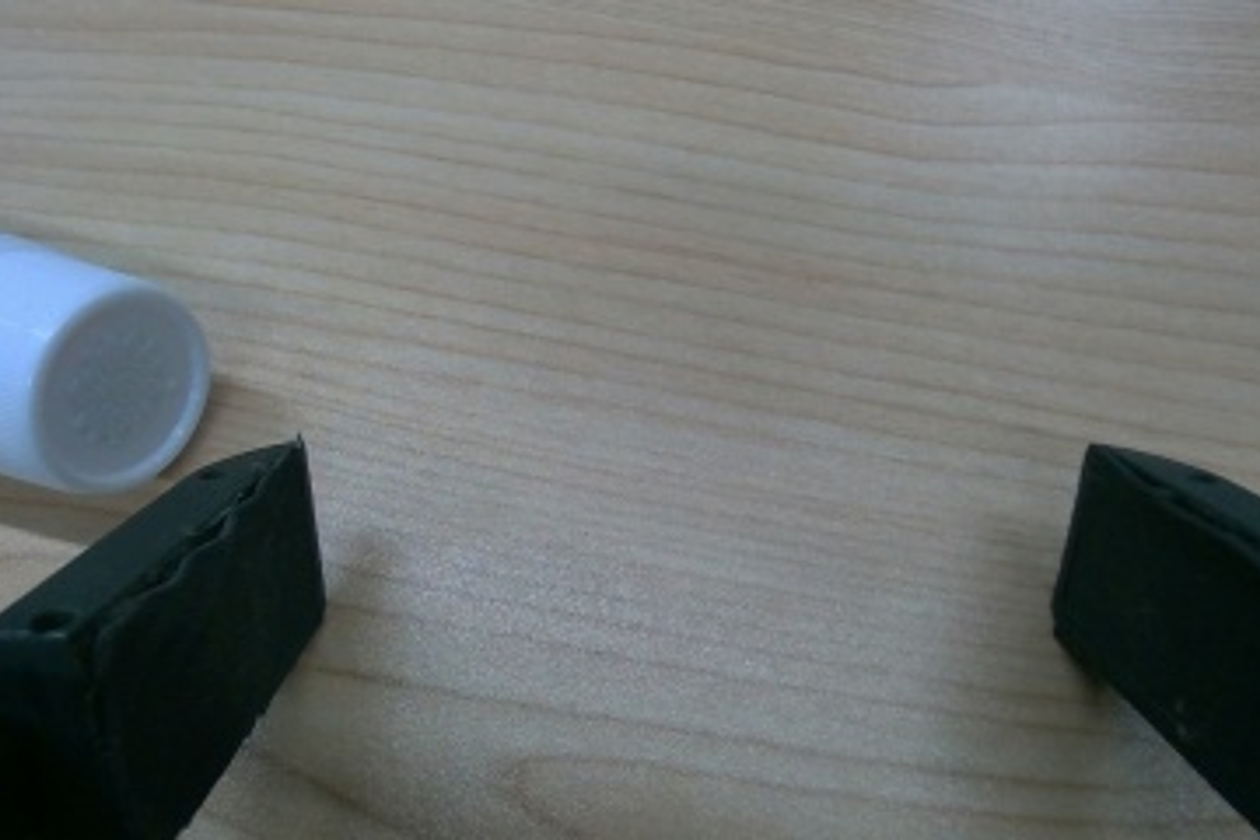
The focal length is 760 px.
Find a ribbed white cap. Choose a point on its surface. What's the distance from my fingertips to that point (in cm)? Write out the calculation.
Where the fingertips would meet: pixel (678, 464), depth ≈ 11.2 cm
Ribbed white cap: pixel (43, 365), depth ≈ 8.4 cm
Ahead = object depth − fingertip depth = 8.4 − 11.2 = -2.8 cm
Right of the fingertips ≈ -7.3 cm
Down from the fingertips ≈ -1.3 cm
Total distance = √(ahead² + right² + down²) = √((-2.8)² + (-7.3)² + (-1.3)²) = 7.9 cm
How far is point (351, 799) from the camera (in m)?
0.090
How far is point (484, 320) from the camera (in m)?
0.118
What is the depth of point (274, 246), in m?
0.122
